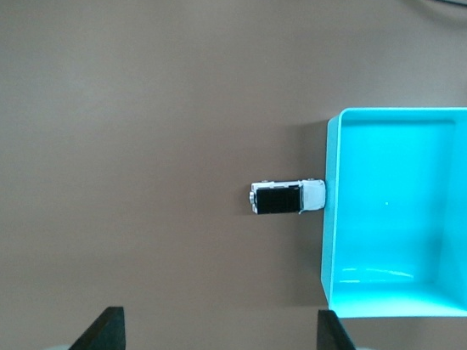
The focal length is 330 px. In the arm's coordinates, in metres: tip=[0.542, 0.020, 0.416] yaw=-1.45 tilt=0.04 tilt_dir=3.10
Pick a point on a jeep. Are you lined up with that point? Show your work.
Jeep: at (288, 196)
Spot straight below the gripper: (238, 191)
Error right in the image ≈ 0.080 m
Error up in the image ≈ -0.002 m
Image right, in the arm's axes = (cos(yaw), sin(yaw)) = (cos(-1.45), sin(-1.45)) = (0.121, -0.993)
Image up, in the arm's axes = (-sin(yaw), cos(yaw)) = (0.993, 0.121)
Move = error right × image right + error up × image up = 0.080 × (0.121, -0.993) + (-0.002) × (0.993, 0.121) = (0.008, -0.080) m
New position = tip + move = (0.542, 0.020) + (0.008, -0.080) = (0.550, -0.060) m
Distance to move = √(0.008² + (-0.080)²) = 0.080 m
Lined up (within 0.02 m)? 0.080 ≥ 0.02, so no
